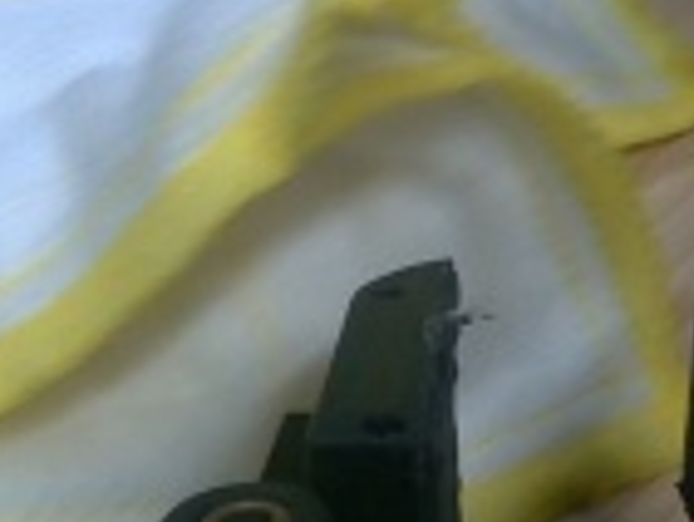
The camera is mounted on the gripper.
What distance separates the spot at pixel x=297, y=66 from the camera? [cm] 9.4 centimetres
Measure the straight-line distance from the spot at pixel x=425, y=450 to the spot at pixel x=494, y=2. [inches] 3.6 inches
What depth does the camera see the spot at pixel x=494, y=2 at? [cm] 14.9 centimetres
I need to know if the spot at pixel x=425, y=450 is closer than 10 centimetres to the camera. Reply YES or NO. YES
